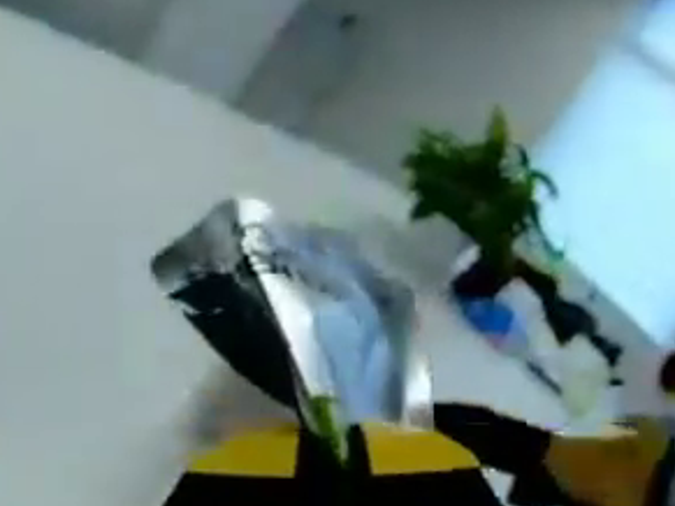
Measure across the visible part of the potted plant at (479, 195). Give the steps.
Physical size ≈ 36.9 cm
Opposite edges: (444, 132), (523, 272)
Apparent size = √((523 - 444)² + (272 - 132)²) = 161 px
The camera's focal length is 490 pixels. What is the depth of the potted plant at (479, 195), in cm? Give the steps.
Depth = focal length · physical size / apparent size = 490 · 36.9 / 161 = 112.3 cm
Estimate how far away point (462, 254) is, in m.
1.044
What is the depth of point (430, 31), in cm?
275.6
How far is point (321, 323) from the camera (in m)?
0.120
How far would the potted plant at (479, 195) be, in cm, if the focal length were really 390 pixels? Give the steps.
Depth = focal length · physical size / apparent size = 390 · 36.9 / 161 = 89.4 cm
